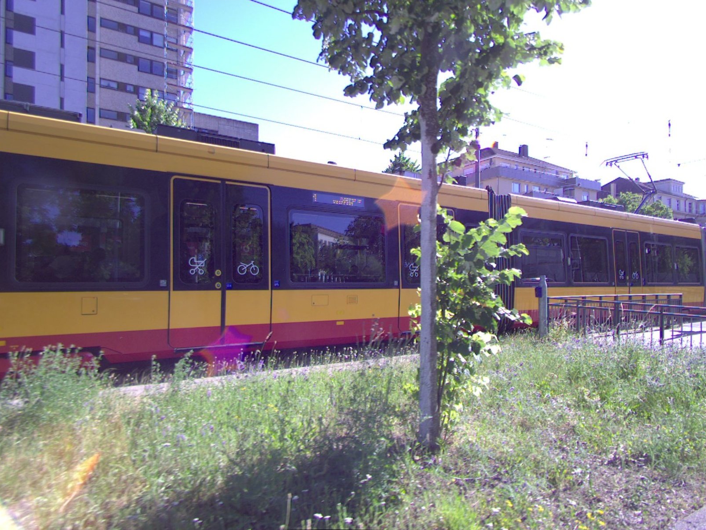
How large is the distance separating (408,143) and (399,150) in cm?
55

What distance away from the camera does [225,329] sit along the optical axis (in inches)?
252

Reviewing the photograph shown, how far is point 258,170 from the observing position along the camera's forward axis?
679 cm

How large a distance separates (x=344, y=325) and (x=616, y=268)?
9.57m

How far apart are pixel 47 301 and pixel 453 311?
4.80 meters

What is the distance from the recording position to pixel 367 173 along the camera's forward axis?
7.97 meters

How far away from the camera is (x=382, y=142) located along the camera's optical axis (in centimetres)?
374

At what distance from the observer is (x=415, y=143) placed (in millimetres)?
3410

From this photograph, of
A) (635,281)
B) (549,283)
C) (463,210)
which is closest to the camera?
(463,210)

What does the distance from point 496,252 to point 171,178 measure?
4.57 m

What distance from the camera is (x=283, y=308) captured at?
22.7ft

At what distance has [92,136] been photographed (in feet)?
18.1

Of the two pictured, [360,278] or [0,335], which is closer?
[0,335]

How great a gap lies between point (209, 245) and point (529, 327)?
7.30 metres

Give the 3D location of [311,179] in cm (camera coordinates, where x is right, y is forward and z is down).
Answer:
(-70, 732, -137)

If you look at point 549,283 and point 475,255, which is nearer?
point 475,255

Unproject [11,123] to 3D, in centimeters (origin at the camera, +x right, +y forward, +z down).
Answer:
(-409, 504, -162)

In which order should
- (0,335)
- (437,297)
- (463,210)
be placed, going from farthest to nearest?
(463,210)
(0,335)
(437,297)

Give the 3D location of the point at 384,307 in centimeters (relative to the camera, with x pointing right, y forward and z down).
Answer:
(57, 804, 75)

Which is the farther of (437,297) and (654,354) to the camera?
(654,354)

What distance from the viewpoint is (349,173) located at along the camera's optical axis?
7741mm

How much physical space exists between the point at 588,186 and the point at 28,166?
71.3 m

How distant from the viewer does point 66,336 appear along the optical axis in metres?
5.26
